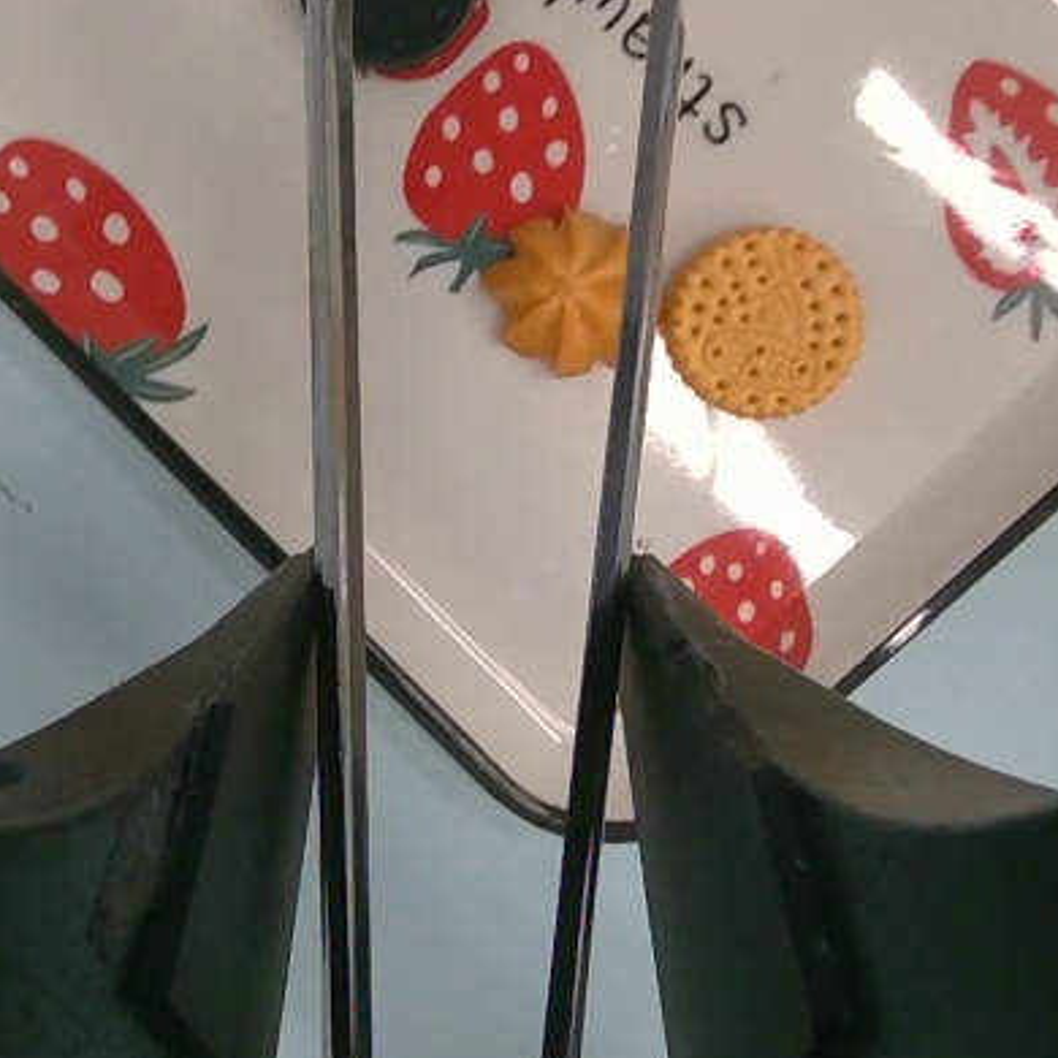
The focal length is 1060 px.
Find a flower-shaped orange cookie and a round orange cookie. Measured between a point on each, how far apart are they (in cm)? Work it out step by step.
Flower-shaped orange cookie: pixel (557, 286), depth ~ 26.4 cm
Round orange cookie: pixel (760, 313), depth ~ 26.4 cm
Offset in the image plane ~ 5.1 cm
Depth offset = 26.4 - 26.4 = 0.0 cm
Straight-line distance = sqrt(offset in the image plane**2 + depth offset**2) = sqrt(5.1**2 + 0.0**2) = 5.1 cm
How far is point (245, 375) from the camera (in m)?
0.283
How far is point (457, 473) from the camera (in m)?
0.283
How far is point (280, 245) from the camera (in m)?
0.279
